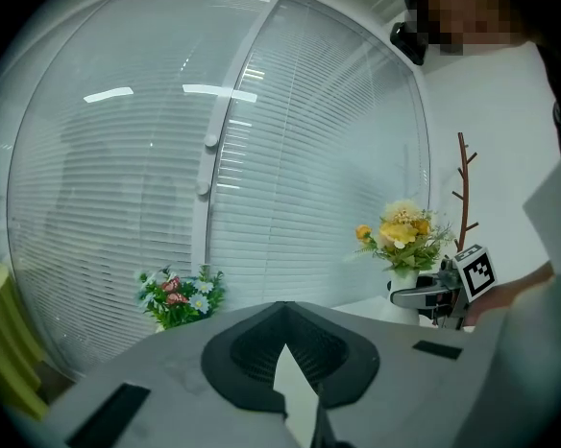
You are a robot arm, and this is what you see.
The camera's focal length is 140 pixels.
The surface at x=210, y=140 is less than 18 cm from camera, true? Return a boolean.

false

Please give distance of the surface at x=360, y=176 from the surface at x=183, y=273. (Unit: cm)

55.1 cm

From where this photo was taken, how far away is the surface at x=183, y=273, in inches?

11.0 in

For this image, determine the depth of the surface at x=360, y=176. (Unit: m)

0.410 m

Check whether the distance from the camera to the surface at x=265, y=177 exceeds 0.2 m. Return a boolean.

true

